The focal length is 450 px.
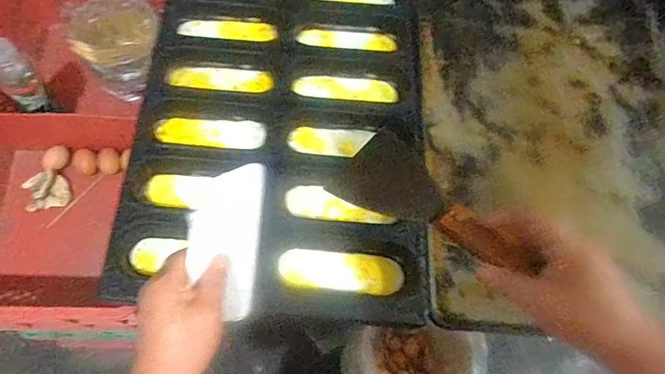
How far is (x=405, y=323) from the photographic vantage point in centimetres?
56.0

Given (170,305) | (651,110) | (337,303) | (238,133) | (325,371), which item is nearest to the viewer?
(170,305)

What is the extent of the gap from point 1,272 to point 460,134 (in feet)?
2.614

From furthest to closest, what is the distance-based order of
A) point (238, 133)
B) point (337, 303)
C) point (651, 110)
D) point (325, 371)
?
point (325, 371), point (651, 110), point (238, 133), point (337, 303)

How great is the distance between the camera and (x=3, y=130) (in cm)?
69.5

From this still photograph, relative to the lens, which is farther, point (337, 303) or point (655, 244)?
point (655, 244)

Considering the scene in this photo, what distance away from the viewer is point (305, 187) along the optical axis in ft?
2.058

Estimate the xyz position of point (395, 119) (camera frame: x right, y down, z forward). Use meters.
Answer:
(0.085, -0.096, 0.652)

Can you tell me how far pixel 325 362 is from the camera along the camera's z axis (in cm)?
123.6

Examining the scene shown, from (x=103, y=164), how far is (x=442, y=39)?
0.635m

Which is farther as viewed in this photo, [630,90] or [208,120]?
[630,90]

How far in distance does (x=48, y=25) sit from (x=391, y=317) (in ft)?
2.708

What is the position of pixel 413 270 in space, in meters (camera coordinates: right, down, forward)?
(0.100, 0.107, 0.594)

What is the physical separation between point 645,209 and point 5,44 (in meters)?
0.974

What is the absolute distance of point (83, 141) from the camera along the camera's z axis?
76.0 cm

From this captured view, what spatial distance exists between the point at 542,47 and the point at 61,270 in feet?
2.982

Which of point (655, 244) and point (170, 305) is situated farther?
point (655, 244)

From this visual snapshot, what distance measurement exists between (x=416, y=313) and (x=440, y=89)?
0.369 meters

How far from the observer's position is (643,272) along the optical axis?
0.664 meters

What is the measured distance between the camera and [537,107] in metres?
0.735

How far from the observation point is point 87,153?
0.787 meters

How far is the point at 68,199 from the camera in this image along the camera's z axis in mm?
769

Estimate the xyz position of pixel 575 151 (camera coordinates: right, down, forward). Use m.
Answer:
(0.352, -0.052, 0.714)
